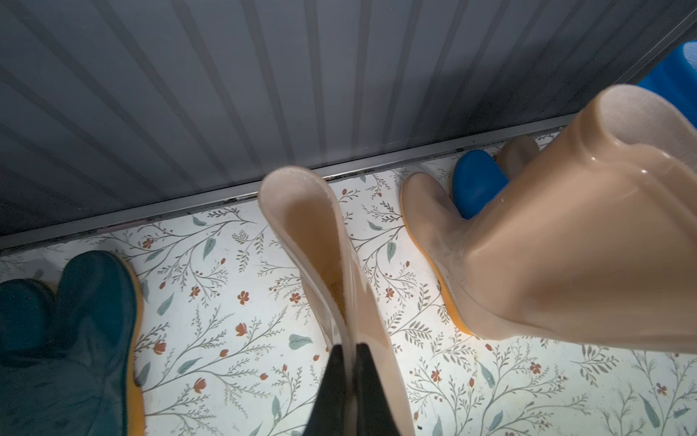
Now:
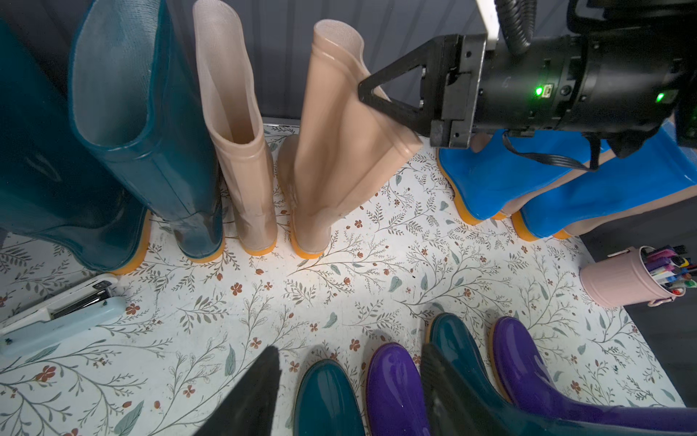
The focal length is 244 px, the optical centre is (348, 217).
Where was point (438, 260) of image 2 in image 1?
[459, 386]
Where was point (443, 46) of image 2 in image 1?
moved
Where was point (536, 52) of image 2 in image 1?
moved
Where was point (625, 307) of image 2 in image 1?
out of view
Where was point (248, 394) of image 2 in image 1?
on the gripper
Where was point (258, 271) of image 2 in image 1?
out of view
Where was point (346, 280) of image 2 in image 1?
out of view
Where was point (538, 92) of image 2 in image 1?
out of view
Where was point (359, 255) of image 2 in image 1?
hidden
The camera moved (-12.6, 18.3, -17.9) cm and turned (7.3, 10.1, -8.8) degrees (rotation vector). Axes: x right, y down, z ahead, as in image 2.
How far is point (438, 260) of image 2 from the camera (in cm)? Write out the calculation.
In image 1: (459, 386)
Lens distortion: small, but non-square pixels can throw off triangulation
Depth ~ 48.6 cm
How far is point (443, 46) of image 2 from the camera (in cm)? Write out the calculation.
In image 1: it moved, so can't triangulate
Depth ~ 17.3 cm
